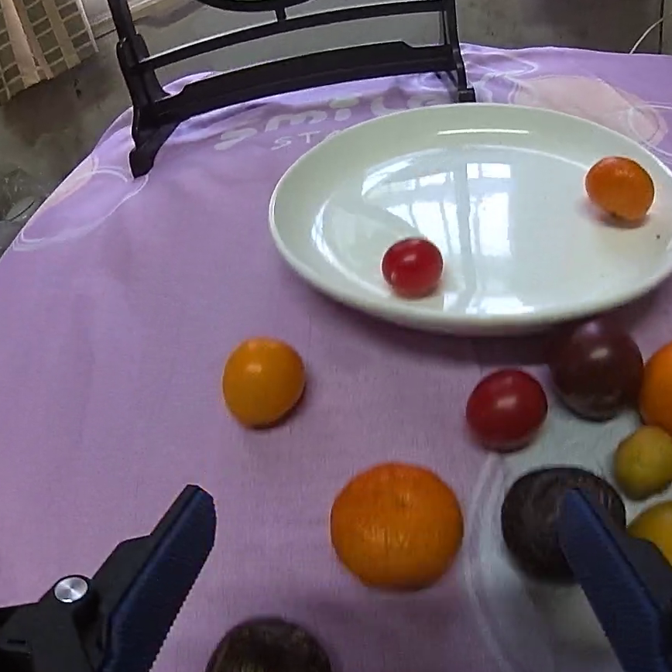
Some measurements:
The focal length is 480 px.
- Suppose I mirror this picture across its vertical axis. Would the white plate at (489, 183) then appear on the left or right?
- Left.
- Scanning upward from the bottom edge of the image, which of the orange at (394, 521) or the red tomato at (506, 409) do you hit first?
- The orange.
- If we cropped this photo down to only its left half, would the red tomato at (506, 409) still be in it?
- No.
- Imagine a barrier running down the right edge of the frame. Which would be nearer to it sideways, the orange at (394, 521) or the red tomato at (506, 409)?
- The red tomato.
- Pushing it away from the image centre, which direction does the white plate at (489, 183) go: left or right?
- Right.
